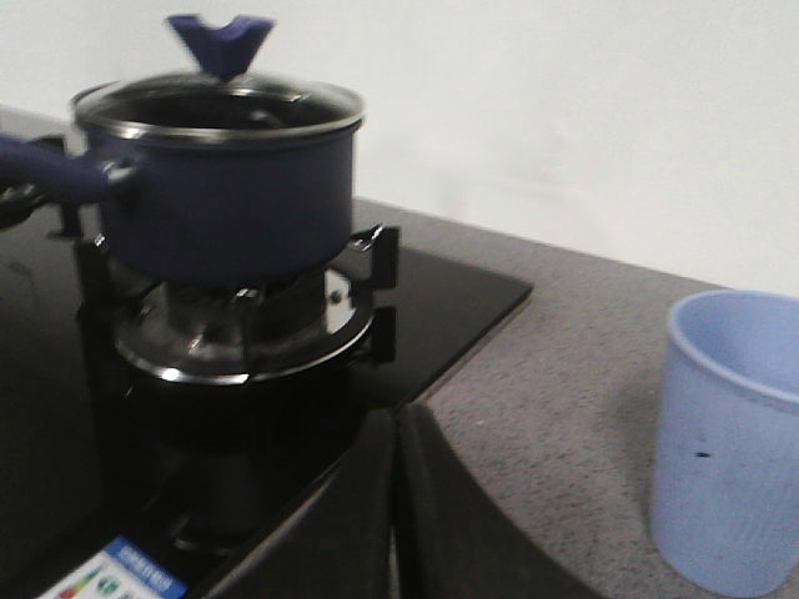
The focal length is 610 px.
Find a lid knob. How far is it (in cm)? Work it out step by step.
Position in the image: (226, 50)
Endpoints: (220, 28), (220, 79)
Size in pixels = 79 - 28 = 51 px
Physical size ~ 3.0 cm
Distance = focal length * physical size / size in pixels = 610 * 3.0 / 51 = 35.9 cm
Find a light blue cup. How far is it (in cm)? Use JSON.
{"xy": [725, 493], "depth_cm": 21.9}
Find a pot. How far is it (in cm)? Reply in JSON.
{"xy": [215, 169], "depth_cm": 31.9}
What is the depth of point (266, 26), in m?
0.36
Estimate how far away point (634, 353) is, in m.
0.42
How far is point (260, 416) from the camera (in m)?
0.34
